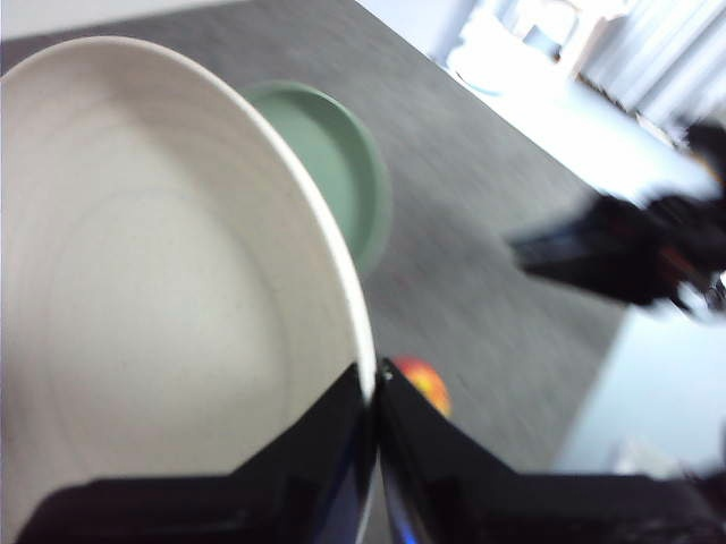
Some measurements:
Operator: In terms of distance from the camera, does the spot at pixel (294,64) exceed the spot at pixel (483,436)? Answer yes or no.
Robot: Yes.
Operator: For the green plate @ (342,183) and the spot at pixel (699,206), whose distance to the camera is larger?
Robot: green plate @ (342,183)
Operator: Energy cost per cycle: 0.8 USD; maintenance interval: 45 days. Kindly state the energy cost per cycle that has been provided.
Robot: The energy cost per cycle is 0.8 USD.
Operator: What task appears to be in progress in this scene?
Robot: A gripper appears to be holding or moving a plate.
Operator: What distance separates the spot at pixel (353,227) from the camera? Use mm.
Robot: 468
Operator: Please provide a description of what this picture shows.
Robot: A dark gripper is at a large cream plate in the foreground, with a green plate, a small red and yellow round object and a blurred black device on or above a grey surface behind it.
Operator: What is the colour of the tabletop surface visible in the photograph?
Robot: Dark grey
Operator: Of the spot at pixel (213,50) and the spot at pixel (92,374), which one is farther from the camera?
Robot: spot at pixel (213,50)
